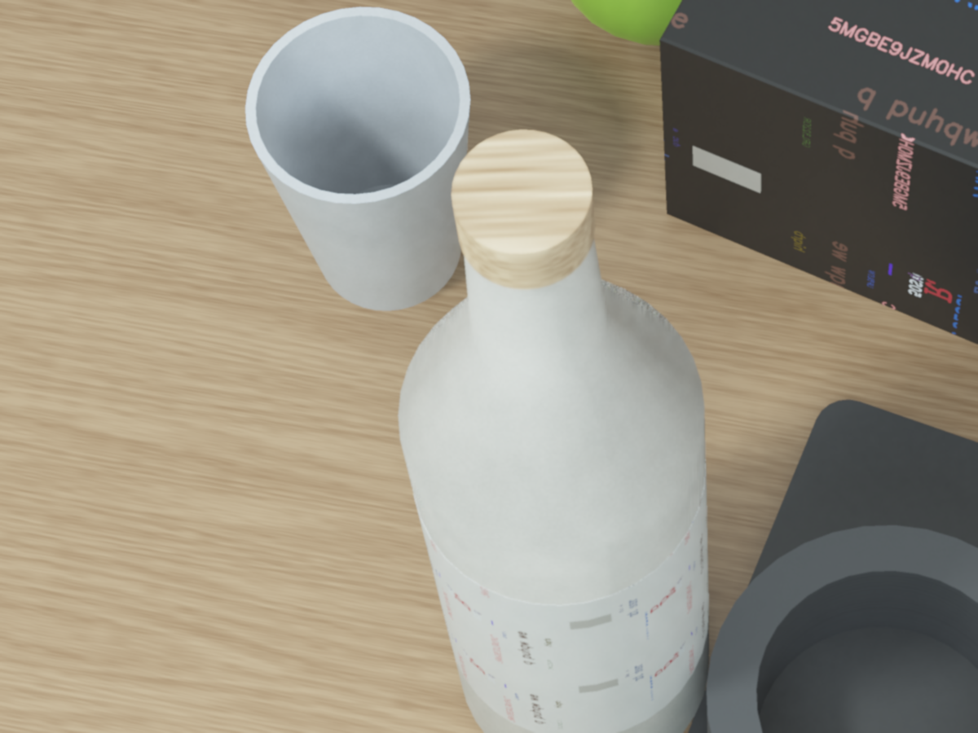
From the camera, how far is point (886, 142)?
0.86 metres

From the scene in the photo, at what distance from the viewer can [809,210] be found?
3.027ft

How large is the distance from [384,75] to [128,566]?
6.80 inches

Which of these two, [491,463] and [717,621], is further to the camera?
[717,621]

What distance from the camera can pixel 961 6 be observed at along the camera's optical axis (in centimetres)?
87.2

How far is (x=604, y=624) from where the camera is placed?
777 mm

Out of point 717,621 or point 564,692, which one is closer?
point 564,692

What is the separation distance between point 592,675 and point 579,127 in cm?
24.3

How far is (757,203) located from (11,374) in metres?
0.25

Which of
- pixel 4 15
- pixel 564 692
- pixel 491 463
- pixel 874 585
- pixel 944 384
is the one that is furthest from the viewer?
pixel 4 15

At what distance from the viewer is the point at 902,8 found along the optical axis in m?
0.87

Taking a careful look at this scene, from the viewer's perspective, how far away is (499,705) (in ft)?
2.81

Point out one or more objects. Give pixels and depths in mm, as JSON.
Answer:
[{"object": "cup", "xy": [363, 137], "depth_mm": 959}]

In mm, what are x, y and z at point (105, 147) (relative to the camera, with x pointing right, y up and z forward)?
(-128, 73, 1001)

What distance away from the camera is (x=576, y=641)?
78.5cm

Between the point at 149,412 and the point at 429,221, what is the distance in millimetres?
118

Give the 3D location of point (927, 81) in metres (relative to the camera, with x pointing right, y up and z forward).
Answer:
(0.126, 0.082, 0.862)

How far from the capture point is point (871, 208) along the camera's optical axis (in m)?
0.90
